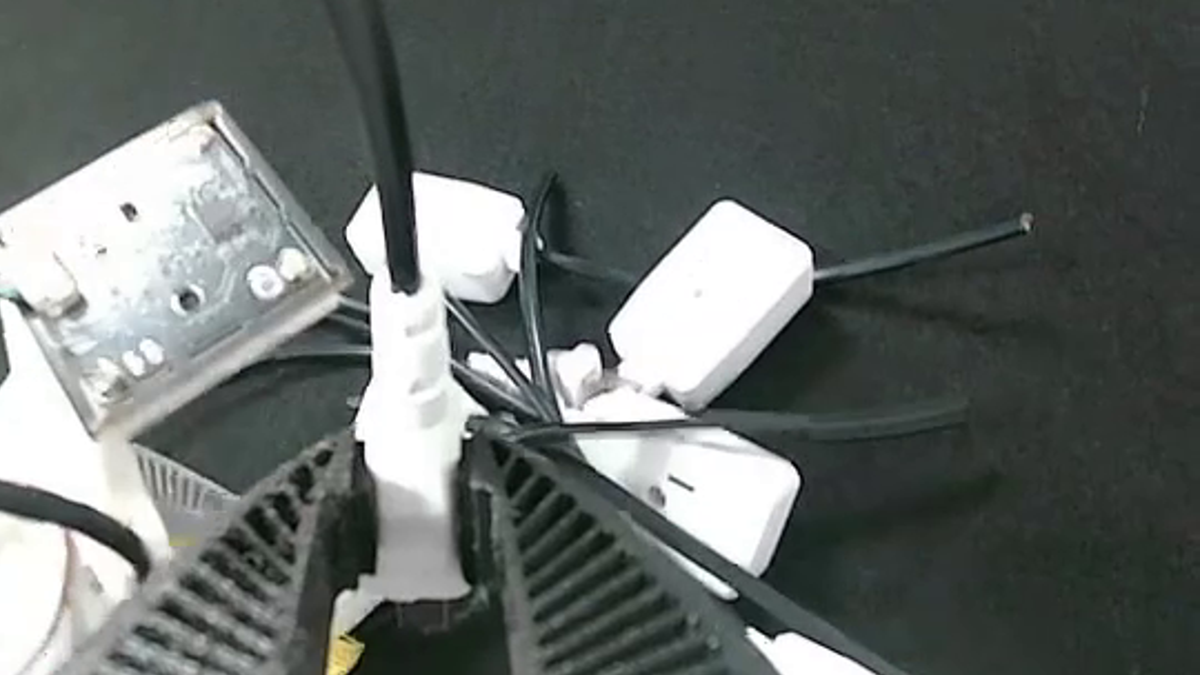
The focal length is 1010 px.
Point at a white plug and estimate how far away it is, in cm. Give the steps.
Pixel: (718, 298)
Endpoints: (638, 386), (780, 230)
Size in the image = sqrt((780 - 638)^2 + (386 - 230)^2) = 211 px
Actual size: about 5.4 cm
Distance = focal length * actual size / size in the image = 1010 * 5.4 / 211 = 25.8 cm
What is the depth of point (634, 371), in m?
0.25
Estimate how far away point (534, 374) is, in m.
0.26
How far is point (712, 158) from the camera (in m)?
0.30
